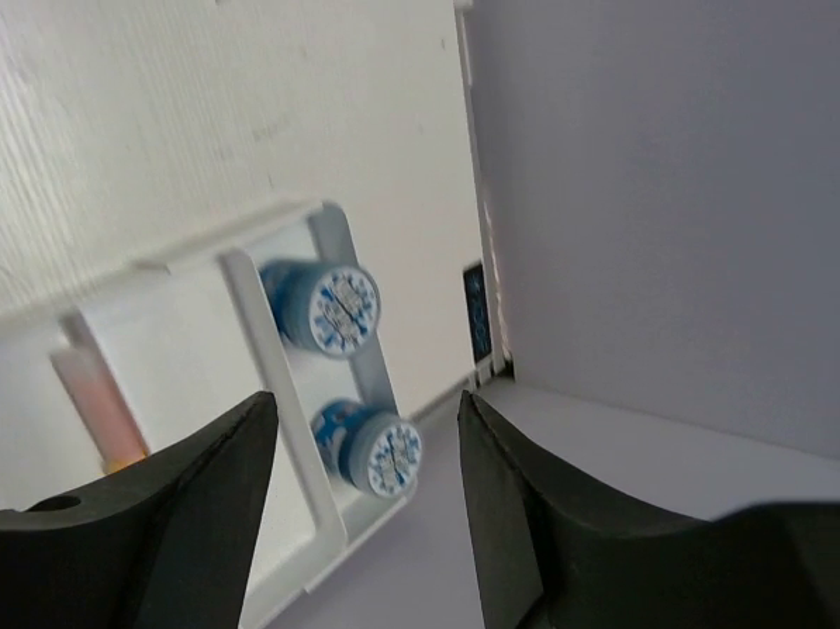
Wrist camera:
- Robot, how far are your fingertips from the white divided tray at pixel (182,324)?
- 247 mm.
